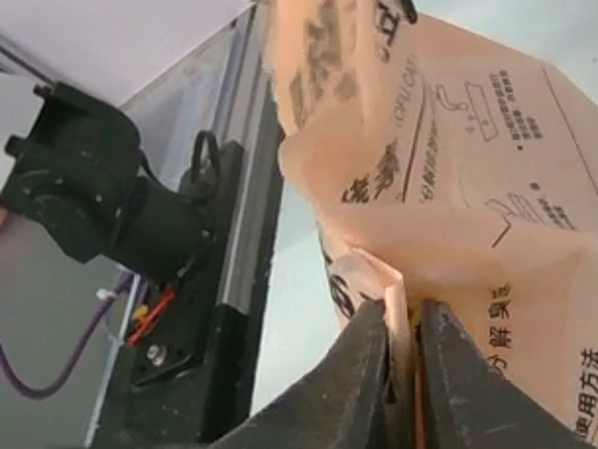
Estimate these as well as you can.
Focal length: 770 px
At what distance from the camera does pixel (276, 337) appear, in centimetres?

roughly 47.1 centimetres

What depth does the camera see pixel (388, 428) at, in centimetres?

roughly 11.4 centimetres

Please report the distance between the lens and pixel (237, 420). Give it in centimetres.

roughly 48.8 centimetres

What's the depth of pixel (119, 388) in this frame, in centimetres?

roughly 56.9 centimetres

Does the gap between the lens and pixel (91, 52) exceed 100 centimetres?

no

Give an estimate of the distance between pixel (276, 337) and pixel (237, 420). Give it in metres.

roughly 0.061 metres

